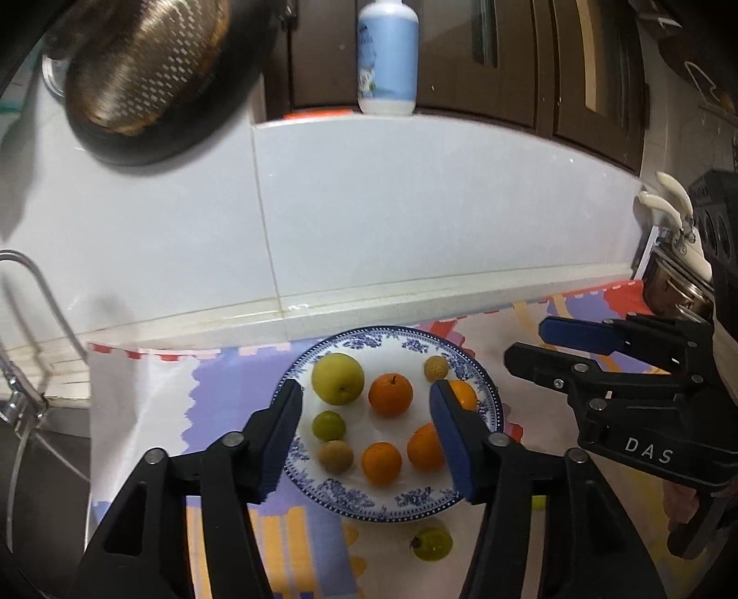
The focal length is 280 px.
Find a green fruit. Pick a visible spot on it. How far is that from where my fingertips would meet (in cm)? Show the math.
Where the fingertips would meet: pixel (365, 386), depth: about 13.1 cm
Green fruit: pixel (336, 373), depth: about 24.6 cm
Forward = object depth - fingertip depth = 24.6 - 13.1 = 11.5 cm
Right of the fingertips: about -2.5 cm
Down from the fingertips: about 1.9 cm
Distance = sqrt(forward^2 + right^2 + down^2) = sqrt(11.5^2 + (-2.5)^2 + 1.9^2) = 11.9 cm
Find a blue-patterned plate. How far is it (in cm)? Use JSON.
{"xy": [416, 496], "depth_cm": 18.4}
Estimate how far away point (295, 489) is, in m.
0.197
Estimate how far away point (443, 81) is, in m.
0.248
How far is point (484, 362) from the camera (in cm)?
30.6
